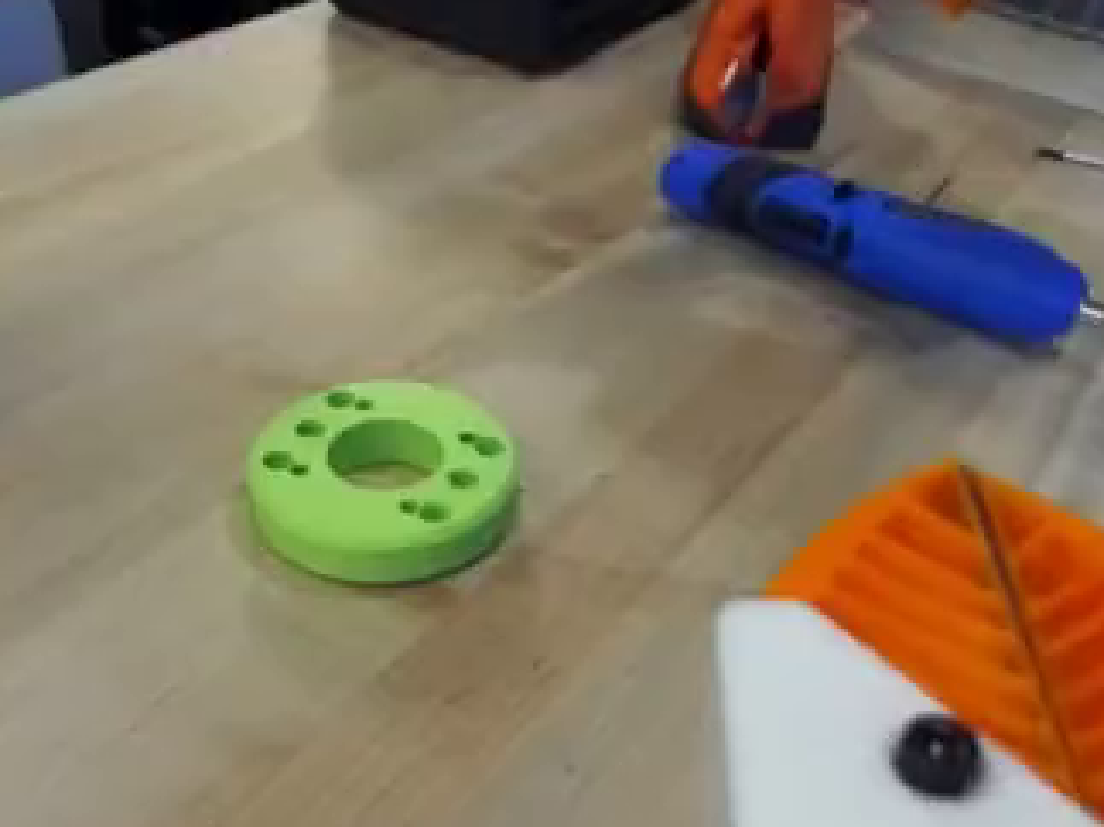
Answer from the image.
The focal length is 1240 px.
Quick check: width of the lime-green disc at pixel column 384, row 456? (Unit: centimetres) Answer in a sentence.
The span of the lime-green disc at pixel column 384, row 456 from edge to edge is 8.6 cm.
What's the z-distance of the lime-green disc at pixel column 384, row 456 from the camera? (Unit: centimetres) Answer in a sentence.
The distance from the camera to the lime-green disc at pixel column 384, row 456 comes out to 43.7 cm.
